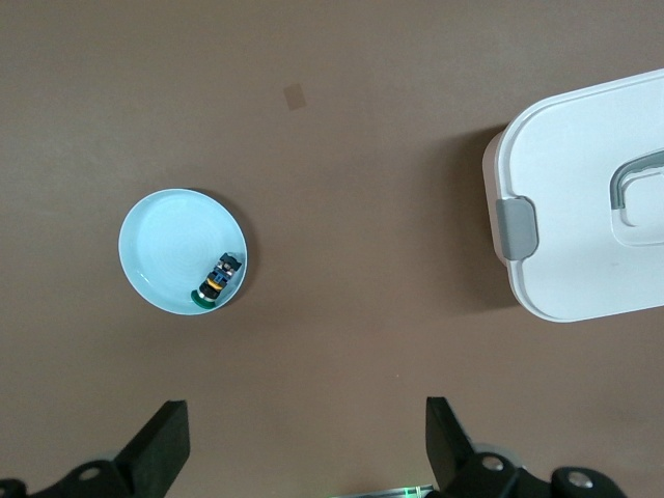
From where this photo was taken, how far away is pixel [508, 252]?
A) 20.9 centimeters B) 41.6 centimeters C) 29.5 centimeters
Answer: B
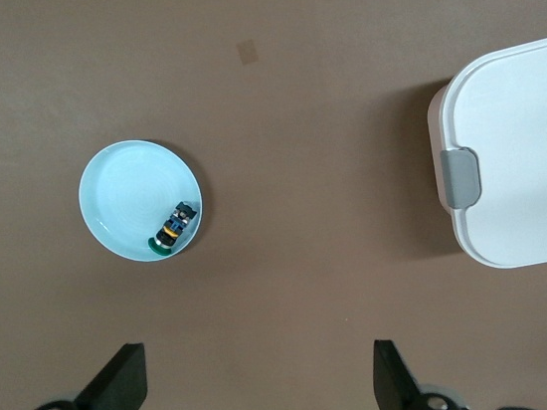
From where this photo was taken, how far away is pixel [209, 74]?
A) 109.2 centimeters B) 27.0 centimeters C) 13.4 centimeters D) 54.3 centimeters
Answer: D
